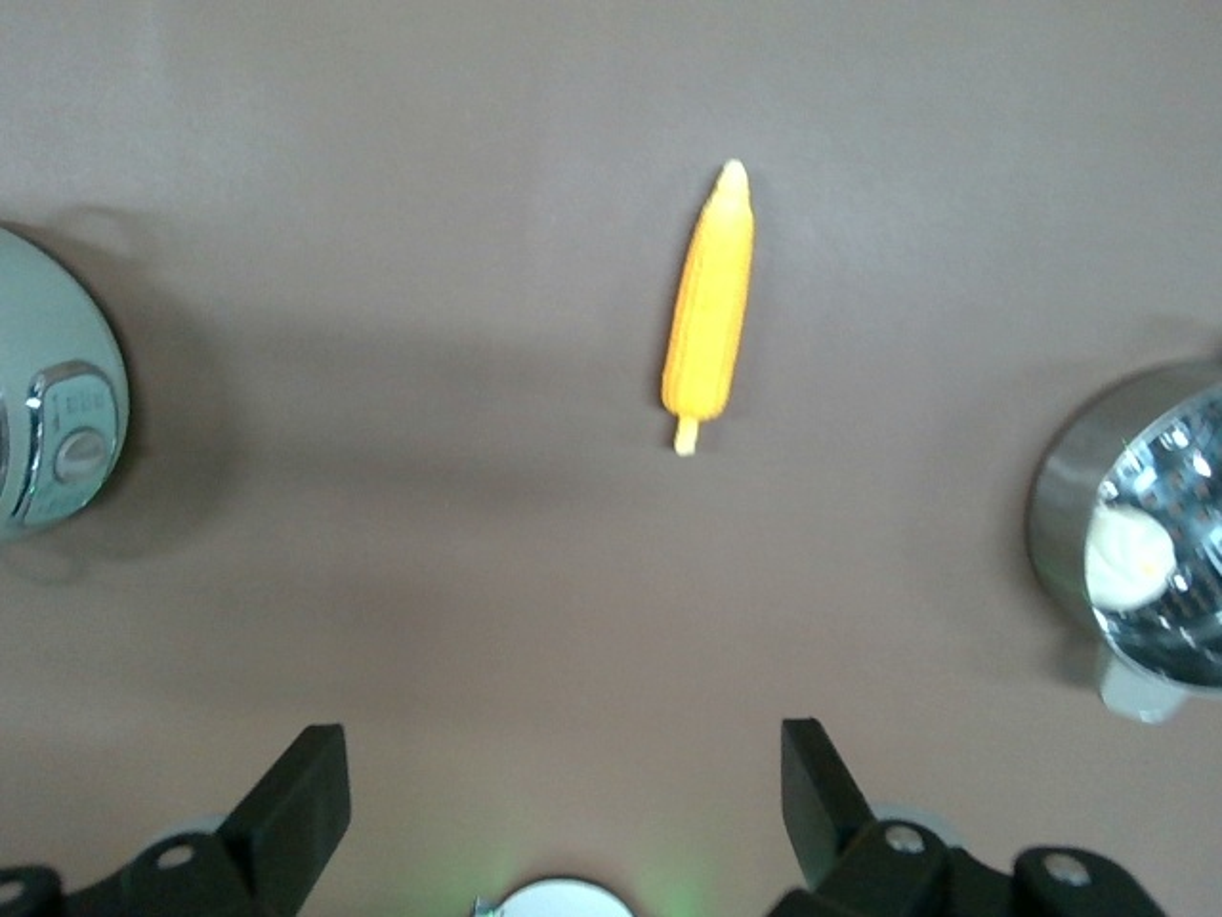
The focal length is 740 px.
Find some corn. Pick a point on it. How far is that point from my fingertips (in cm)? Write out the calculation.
Where the fingertips would meet: pixel (566, 730), depth ≈ 16.4 cm
Corn: pixel (711, 306), depth ≈ 51.4 cm
Forward = object depth − fingertip depth = 51.4 − 16.4 = 35.0 cm
Right of the fingertips ≈ 7.7 cm
Down from the fingertips ≈ -16.7 cm
Total distance = √(forward² + right² + down²) = √(35.0² + 7.7² + (-16.7)²) = 39.5 cm
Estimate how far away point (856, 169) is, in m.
0.523
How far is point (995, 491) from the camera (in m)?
0.580
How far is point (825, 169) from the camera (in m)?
0.524
